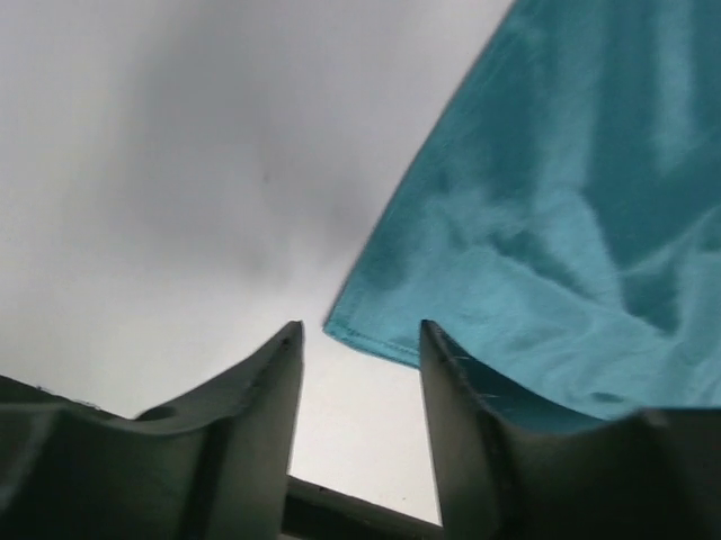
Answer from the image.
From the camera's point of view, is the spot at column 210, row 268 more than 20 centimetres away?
no

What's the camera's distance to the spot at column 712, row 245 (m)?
Roughly 0.179 metres.

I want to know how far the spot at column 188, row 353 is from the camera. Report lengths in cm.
17.3 centimetres from the camera.

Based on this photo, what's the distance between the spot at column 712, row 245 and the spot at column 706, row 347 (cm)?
About 6.1 centimetres, straight-line.

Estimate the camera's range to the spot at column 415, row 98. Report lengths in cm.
Roughly 13.6 centimetres from the viewpoint.

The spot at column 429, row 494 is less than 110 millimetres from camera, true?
no

